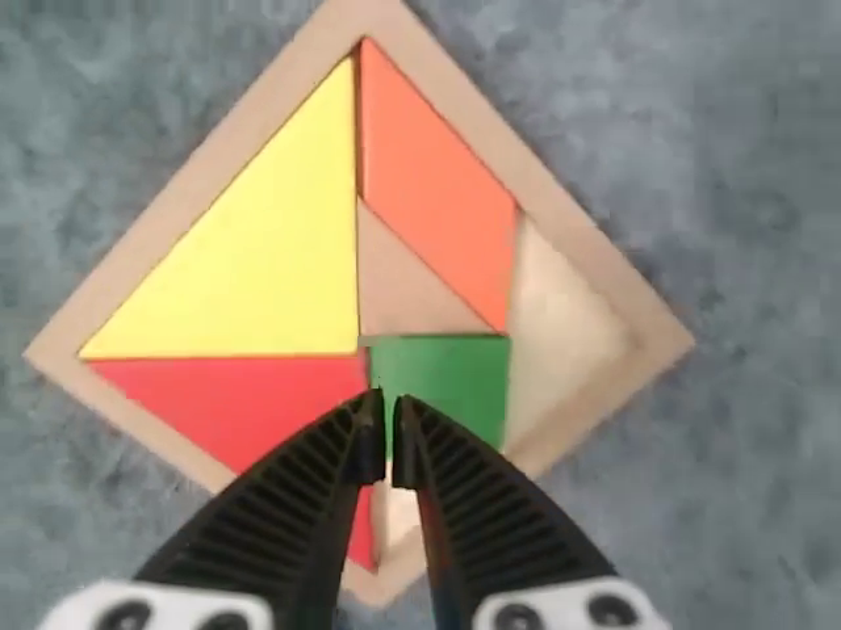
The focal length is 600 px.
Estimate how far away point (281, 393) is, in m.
0.16
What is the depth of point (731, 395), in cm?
18.4
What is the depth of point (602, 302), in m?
0.17
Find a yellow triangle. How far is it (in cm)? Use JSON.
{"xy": [262, 261], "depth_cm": 14.8}
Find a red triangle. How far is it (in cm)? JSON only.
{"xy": [225, 399], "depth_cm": 15.7}
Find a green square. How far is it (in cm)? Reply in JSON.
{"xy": [448, 381], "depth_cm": 16.3}
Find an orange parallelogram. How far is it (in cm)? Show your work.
Location: (435, 184)
Endpoints: (389, 227), (472, 151)
Apparent size = sqrt((472 - 389)^2 + (227 - 151)^2) = 113 px
True size: about 2.7 cm
Depth = focal length * true size / apparent size = 600 * 2.7 / 113 = 14.3 cm
